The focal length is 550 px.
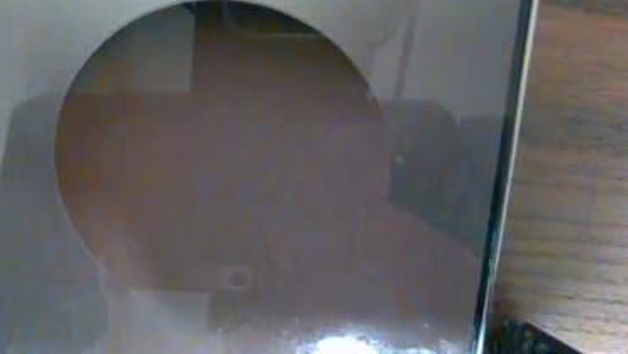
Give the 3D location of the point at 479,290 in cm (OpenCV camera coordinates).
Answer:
(2.5, 1.7, 8.9)

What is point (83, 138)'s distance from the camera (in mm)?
73

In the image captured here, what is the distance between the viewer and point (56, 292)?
81mm

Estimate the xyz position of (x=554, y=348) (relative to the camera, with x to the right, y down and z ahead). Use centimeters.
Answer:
(3.6, 2.6, 8.9)

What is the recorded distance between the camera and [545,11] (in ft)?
0.264

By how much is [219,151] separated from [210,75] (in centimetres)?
1.1

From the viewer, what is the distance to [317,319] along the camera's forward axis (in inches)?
3.44

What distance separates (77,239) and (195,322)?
0.022m

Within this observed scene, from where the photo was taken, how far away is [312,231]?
0.082 meters

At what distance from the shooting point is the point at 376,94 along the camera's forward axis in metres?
0.076

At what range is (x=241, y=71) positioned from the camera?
0.237 feet

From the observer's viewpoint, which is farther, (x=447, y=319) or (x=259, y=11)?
(x=447, y=319)

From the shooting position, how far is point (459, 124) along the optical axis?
3.11 inches

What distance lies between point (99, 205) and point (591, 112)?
7.4 cm

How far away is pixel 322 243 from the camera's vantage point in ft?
0.272

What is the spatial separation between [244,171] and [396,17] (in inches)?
1.14

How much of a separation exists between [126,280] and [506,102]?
0.061m

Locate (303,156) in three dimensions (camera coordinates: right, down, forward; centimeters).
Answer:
(-0.2, -0.3, 7.8)

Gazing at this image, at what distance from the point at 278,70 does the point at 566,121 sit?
45mm
